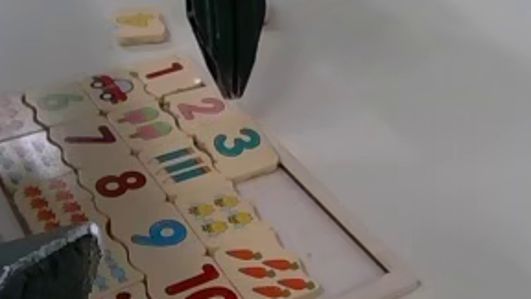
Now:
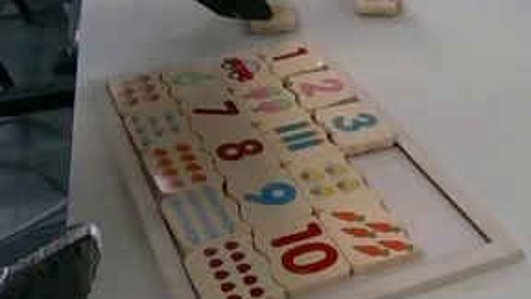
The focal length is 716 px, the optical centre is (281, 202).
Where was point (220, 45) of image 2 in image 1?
[86, 60]
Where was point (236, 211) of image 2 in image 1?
[125, 256]
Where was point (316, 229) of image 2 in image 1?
[212, 272]
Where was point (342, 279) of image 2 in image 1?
out of view
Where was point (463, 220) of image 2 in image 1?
[358, 250]
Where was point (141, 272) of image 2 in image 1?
out of view
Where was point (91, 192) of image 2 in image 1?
out of view
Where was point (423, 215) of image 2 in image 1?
[318, 246]
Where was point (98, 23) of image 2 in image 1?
out of view
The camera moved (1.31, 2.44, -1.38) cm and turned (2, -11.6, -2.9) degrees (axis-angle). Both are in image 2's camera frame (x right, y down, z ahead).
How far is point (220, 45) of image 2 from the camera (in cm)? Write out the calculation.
Match in image 1: (86, 60)
Lens distortion: small
Without the rotation = (86, 60) rotated by (-2, 11.6, 2.9) degrees = (243, 84)
Disparity in y = 84 − 45 = 39 px
Pixels from centre = 84 − 202 = -118 px
Depth = (focal length × move down − pixels from centre × move ahead) / disparity = (716 × 2.44 − (-118) × (-1.38)) / 39 = (1747.04 − 162.84) / 39 = 1584.2 / 39 = 40.6 cm
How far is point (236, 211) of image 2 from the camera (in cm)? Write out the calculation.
Match in image 1: (125, 256)
Lens distortion: small
Without the rotation = (125, 256) rotated by (-2, 11.6, 2.9) degrees = (269, 276)
Disparity in y = 276 − 211 = 65 px
Pixels from centre = 276 − 202 = 74 px
Depth = (focal length × move down − pixels from centre × move ahead) / disparity = (716 × 2.44 − 74 × (-1.38)) / 65 = (1747.04 − (-102.12)) / 65 = 1849.16 / 65 = 28.4 cm
